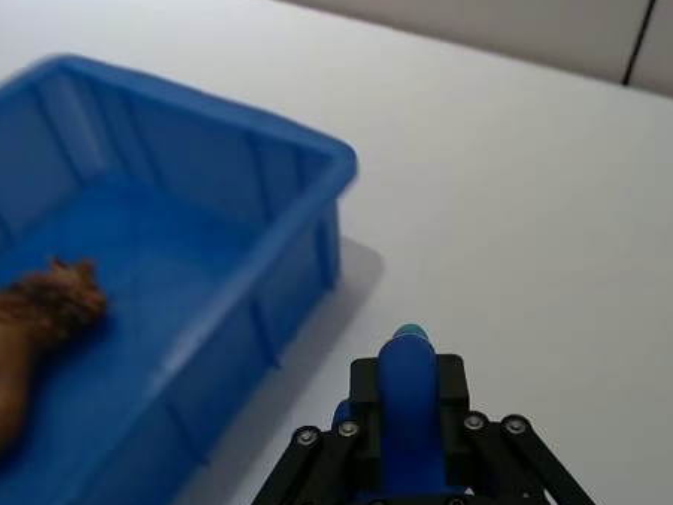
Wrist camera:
[request] Measure the straight-line distance from the small blue toy seen at <409, 419> to the surface at <30, 428>.
[reply] Best guess: 169 mm.
[request] which one is more distant the surface at <112, 259> or the small blue toy seen at <409, 419>
[reply] The surface at <112, 259> is further away.
[request] Estimate depth: the surface at <73, 338>.
[reply] It's roughly 274 mm from the lens.
[request] Need depth of the surface at <18, 244> from the camera.
[reply] I'd say 312 mm.
[request] Compute the depth of the surface at <15, 126> in camera coordinates.
[reply] The camera is 291 mm from the surface at <15, 126>.
